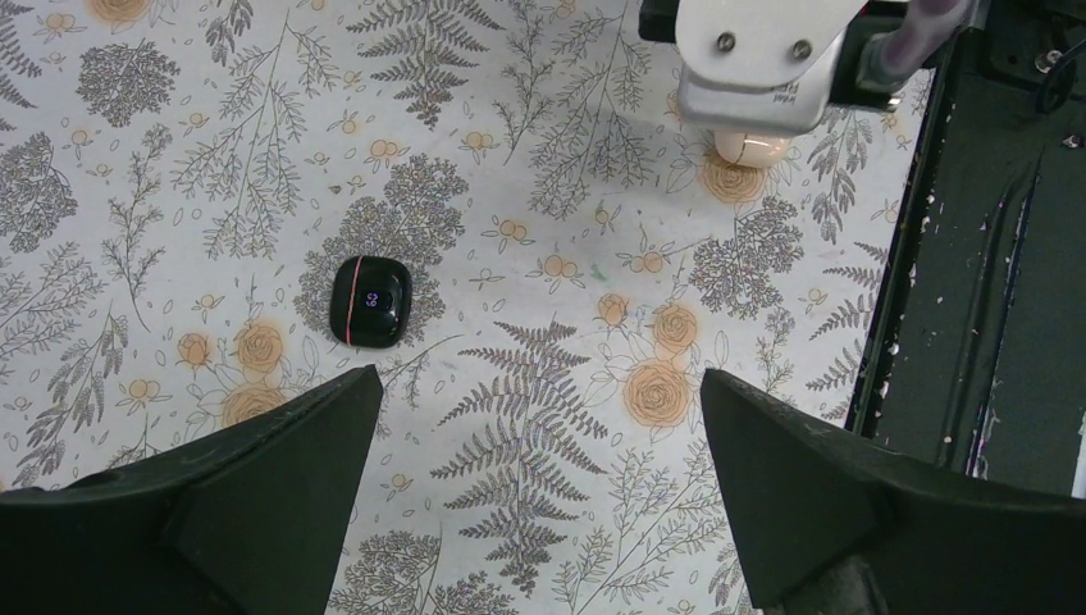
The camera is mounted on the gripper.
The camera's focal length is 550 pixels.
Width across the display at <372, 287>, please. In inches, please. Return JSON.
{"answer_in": 1.7}
